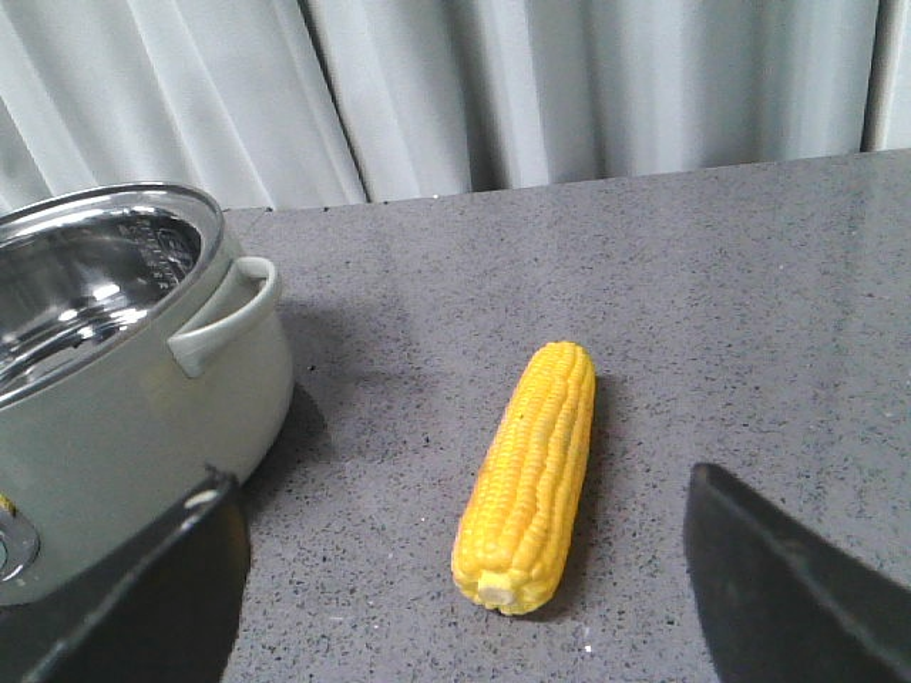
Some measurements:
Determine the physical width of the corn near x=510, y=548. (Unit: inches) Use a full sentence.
The width of the corn near x=510, y=548 is 1.8 in.
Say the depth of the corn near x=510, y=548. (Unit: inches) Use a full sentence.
The estimated depth of the corn near x=510, y=548 from the camera is 11.4 in.
